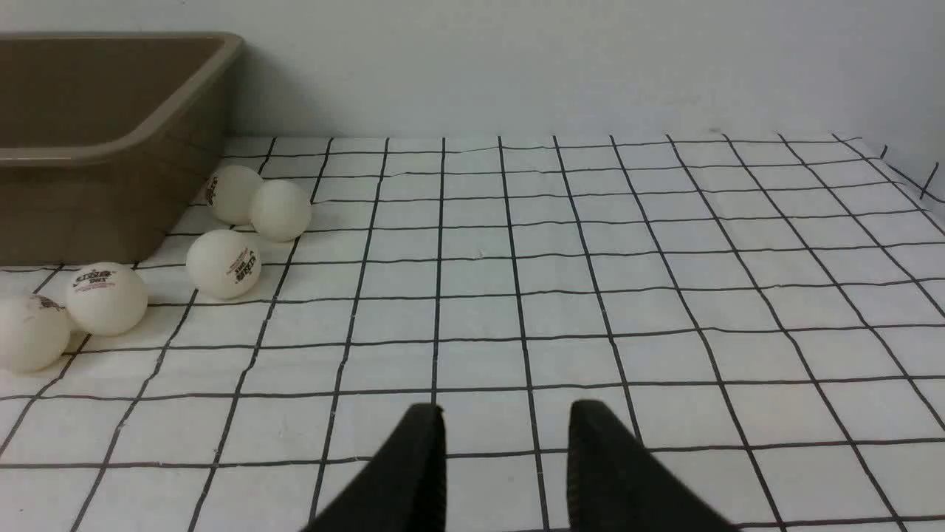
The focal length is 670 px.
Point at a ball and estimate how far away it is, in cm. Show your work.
Location: (224, 263)
Edge pixels: (223, 229), (223, 299)
Apparent span = 299 − 229 = 70 px
Actual span ≈ 4.0 cm
Depth = focal length × actual span ÷ apparent span = 670 × 4.0 ÷ 70 = 38.3 cm
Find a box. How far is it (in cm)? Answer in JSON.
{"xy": [89, 200], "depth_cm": 38.6}
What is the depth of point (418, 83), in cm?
55.7
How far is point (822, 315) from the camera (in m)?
0.382
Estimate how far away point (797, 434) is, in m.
0.312
